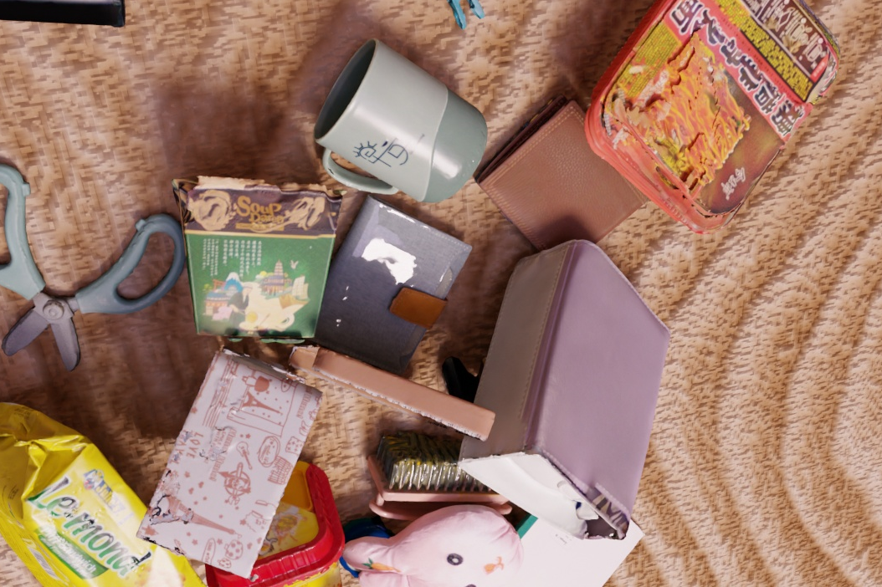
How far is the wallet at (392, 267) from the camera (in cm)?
63.2
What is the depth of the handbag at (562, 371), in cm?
61.5
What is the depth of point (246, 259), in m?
0.491
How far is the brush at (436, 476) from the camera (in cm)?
70.5
